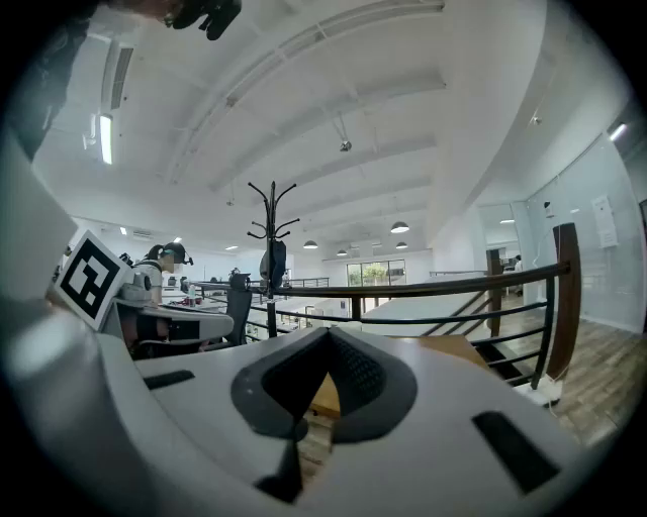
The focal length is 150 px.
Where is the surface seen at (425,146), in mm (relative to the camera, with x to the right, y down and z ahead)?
(2176, -2375, 2635)

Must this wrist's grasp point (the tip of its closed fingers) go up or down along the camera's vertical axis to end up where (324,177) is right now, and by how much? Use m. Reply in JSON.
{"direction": "up", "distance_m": 2.089}

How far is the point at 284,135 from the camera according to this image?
2494 mm

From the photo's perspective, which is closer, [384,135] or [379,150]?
[384,135]

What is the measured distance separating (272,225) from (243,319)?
87.5 centimetres

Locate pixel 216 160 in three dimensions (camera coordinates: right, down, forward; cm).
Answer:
(-250.2, -212.6, 269.4)

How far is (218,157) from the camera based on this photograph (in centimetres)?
263.6

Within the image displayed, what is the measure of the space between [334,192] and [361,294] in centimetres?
405.6

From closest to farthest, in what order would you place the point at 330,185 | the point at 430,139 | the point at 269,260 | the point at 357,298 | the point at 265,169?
the point at 269,260, the point at 357,298, the point at 430,139, the point at 265,169, the point at 330,185

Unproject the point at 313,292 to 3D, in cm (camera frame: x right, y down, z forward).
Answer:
(-10.4, 30.5, 117.3)

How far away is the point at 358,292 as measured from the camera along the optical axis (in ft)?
3.33

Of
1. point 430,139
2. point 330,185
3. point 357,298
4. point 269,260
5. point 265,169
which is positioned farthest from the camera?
point 330,185

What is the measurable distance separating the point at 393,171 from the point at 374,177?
0.53 metres

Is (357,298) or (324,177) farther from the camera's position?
(324,177)

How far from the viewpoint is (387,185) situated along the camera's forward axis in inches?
157.65

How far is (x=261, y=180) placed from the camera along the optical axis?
3752 mm

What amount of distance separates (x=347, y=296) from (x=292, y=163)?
347.3 centimetres

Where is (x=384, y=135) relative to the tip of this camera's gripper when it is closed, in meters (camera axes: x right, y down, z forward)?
(1.183, -2.467, 2.452)

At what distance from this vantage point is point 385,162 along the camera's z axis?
10.622ft

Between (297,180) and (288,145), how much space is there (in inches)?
45.45

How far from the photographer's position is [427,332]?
186.3 cm

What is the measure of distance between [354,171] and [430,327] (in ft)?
12.26

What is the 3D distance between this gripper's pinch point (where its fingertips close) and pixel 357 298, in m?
0.98

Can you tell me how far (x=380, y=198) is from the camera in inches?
179.55

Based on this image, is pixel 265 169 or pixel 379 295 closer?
pixel 379 295

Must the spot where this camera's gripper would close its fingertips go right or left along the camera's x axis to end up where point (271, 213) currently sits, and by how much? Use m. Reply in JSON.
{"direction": "left", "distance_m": 0.352}

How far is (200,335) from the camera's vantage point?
121 mm
